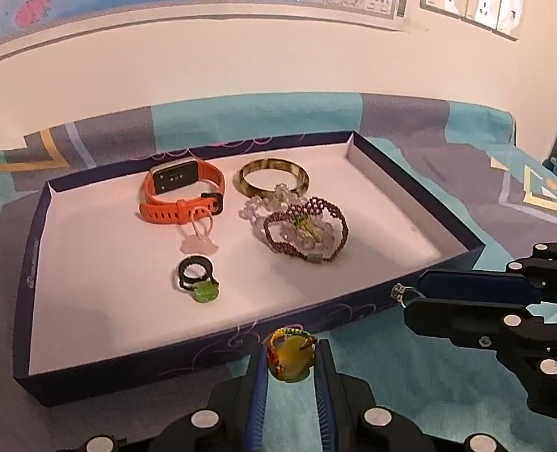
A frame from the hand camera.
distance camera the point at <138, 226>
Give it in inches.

9.7 inches.

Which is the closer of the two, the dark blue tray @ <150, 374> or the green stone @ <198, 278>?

The dark blue tray.

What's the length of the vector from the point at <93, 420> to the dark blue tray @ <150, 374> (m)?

0.041 meters.

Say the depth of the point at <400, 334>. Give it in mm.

191 millimeters.

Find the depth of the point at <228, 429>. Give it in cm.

7.3 centimeters.

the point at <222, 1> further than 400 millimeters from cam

No.

